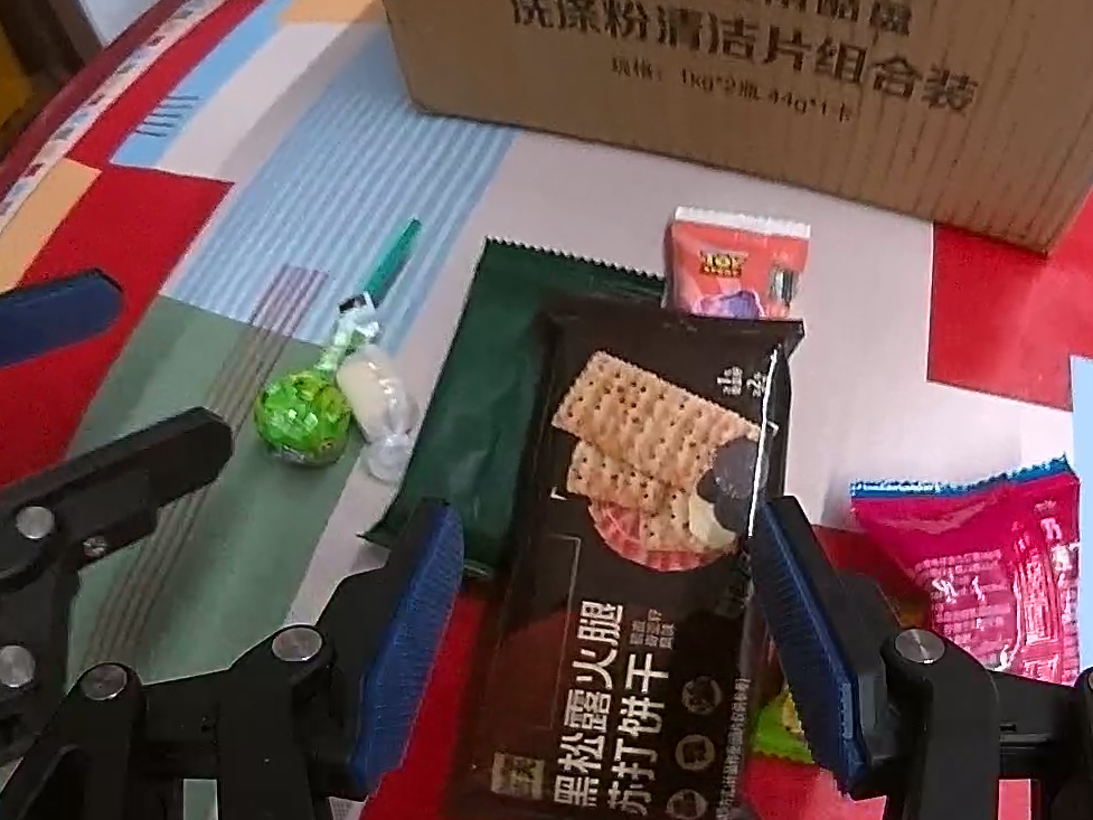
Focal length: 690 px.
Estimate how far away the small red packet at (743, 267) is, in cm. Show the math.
Physical size ≈ 3.9 cm
Edge pixels: (665, 257), (802, 275)
Apparent size = √((802 − 665)² + (275 − 257)²) = 138 px
Depth = focal length × physical size / apparent size = 690 × 3.9 / 138 = 19.5 cm
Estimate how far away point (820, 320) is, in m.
0.186
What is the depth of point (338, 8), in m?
0.311
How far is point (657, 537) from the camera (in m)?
0.132
